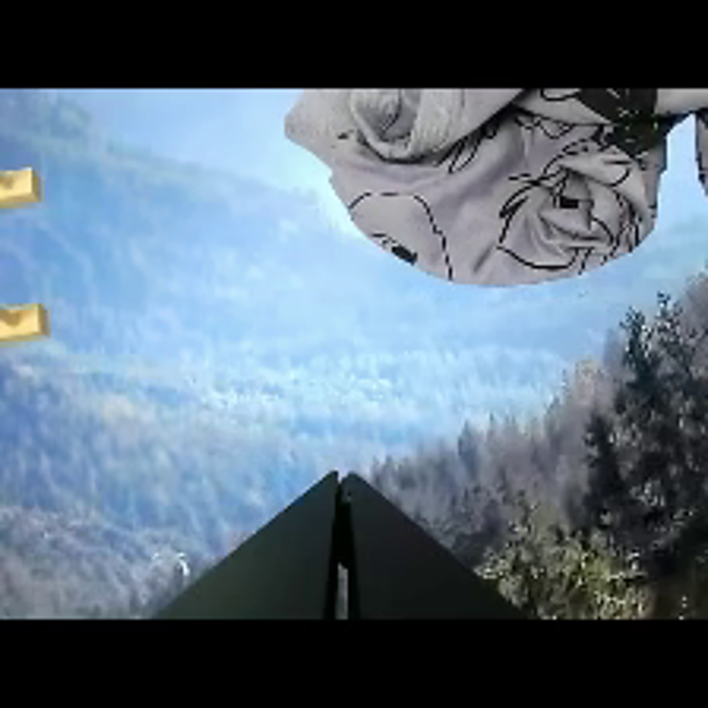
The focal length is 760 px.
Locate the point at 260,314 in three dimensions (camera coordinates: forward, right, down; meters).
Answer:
(0.481, -0.044, -0.033)

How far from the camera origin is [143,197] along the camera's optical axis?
50.8cm

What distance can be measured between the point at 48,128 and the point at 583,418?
406 millimetres

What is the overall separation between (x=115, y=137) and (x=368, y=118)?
174 mm

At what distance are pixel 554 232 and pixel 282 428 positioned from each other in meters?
0.209

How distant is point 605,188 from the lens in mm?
471

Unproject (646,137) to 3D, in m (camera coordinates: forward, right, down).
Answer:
(0.475, 0.198, -0.144)

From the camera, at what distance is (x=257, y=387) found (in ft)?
1.544

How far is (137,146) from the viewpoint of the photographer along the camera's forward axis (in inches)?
20.39

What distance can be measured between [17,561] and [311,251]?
262 millimetres

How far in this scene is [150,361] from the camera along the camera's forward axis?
1.577ft

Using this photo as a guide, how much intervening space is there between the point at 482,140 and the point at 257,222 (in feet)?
0.505

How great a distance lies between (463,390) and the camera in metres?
0.462

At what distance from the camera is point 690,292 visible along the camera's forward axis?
18.20 inches

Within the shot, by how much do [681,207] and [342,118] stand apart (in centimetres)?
22.3

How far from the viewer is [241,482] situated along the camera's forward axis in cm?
45.7

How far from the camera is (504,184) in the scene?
19.21 inches

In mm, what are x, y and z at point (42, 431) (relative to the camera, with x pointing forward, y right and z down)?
(476, -180, 41)
